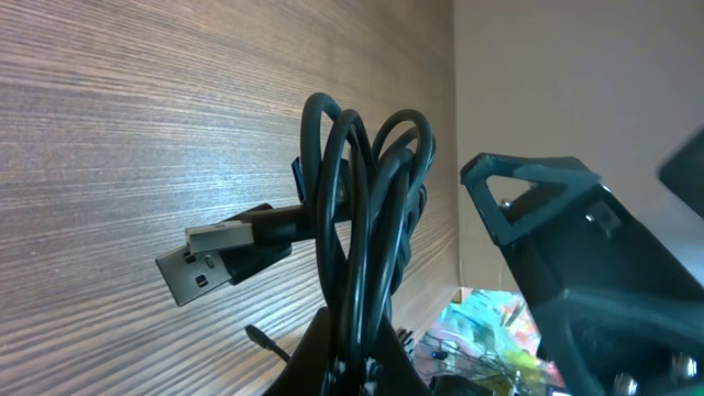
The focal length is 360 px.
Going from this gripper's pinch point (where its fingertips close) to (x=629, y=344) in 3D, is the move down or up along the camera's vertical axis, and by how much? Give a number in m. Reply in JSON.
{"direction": "down", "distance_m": 0.024}

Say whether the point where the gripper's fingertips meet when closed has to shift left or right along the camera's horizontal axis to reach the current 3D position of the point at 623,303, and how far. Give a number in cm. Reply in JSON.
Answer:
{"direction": "right", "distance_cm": 9.7}

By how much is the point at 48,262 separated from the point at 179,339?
0.105m

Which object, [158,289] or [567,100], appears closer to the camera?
[158,289]

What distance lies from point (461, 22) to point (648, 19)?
37.3 cm

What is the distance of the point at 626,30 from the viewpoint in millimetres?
720

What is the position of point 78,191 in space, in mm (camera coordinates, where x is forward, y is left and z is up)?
(207, 161, 4)

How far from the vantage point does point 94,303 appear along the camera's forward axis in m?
0.214

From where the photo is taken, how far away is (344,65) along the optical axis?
45.5 centimetres

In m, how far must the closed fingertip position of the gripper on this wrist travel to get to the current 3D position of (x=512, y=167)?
0.120

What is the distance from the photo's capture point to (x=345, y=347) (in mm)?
74

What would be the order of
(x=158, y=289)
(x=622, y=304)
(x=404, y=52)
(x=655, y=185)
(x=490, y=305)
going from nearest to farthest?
(x=622, y=304) → (x=158, y=289) → (x=404, y=52) → (x=655, y=185) → (x=490, y=305)

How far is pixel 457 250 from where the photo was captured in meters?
0.922

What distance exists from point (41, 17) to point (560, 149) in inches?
34.81

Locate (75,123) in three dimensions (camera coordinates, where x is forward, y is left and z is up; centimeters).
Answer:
(20.5, 16.1, 4.4)

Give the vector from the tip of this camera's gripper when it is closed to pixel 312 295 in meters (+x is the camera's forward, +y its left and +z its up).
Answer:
(0.306, 0.044, -0.074)

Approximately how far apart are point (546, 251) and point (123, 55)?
283 mm

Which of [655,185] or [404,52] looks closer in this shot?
[404,52]

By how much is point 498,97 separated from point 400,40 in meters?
0.367

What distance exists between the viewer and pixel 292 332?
0.372m

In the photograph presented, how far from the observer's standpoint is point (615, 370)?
141 millimetres

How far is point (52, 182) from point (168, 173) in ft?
0.225

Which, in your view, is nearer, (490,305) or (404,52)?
(404,52)

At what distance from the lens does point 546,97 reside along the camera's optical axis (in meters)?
0.803

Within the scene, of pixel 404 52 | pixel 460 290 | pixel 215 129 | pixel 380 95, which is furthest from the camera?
pixel 460 290

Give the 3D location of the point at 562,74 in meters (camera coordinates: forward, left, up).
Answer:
(0.783, -0.465, 0.276)

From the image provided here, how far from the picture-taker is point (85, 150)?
8.24 inches
